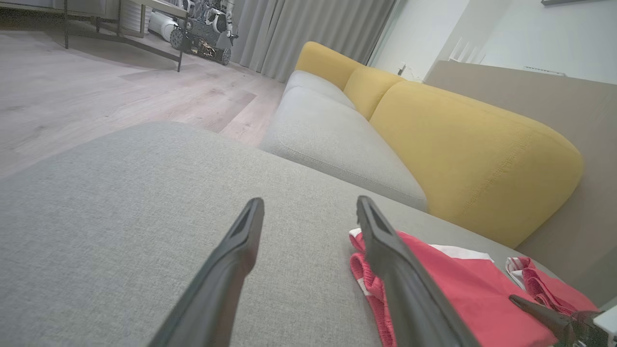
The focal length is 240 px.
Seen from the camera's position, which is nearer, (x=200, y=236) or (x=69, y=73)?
(x=200, y=236)

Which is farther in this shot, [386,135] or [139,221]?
[386,135]

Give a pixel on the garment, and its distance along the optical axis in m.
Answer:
(453, 279), 0.296 m

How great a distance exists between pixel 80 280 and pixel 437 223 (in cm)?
56.4

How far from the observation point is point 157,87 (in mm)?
1483

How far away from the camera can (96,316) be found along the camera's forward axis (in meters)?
0.158

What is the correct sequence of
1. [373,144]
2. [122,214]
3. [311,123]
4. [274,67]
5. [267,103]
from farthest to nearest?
[274,67], [267,103], [373,144], [311,123], [122,214]

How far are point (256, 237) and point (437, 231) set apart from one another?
471mm

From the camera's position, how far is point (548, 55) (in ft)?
3.786

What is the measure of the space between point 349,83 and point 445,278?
8.273 feet

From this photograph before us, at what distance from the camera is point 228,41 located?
287.4cm

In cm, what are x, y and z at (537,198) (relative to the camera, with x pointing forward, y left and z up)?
(65.1, -65.9, -4.1)

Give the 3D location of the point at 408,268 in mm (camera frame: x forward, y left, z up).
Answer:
(70, -30, -25)

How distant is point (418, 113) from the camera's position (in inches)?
42.64

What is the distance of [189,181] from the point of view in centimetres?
30.3

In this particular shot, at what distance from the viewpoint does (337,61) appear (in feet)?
8.592

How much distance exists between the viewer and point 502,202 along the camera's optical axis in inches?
26.07

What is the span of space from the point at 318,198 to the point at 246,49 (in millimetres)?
3636
